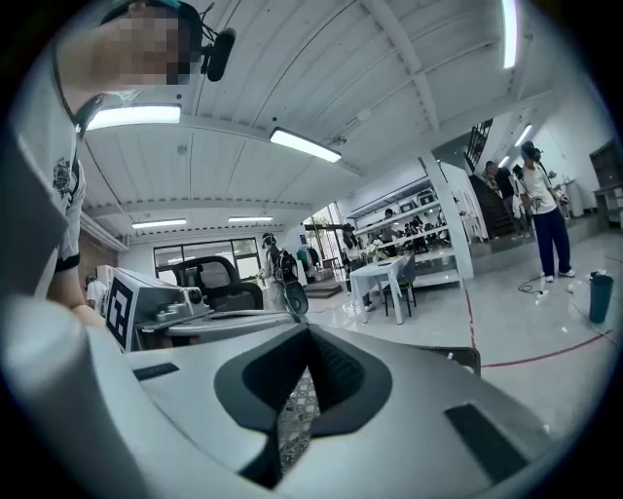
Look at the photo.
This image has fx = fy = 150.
### the depth at pixel (278, 154)? (in centimetres) Digits only.
195

### Guess how far pixel (286, 241) is from the lens. (in centimetres) Digits only.
479

### how far away is pixel (272, 159) from the camera in this shot
(in centimetres) Digits only.
200

### Could you check if pixel (359, 175) is closer to the camera than 200 centimeters?
no

### Pixel (197, 208) is how far from the camera? (in centimetres) Digits only.
227

### Report the depth value at pixel (217, 238). (in centimetres) Digits only.
385

### How far into the scene is pixel (191, 247), counting from the camera? (in centimetres) Digits only.
343

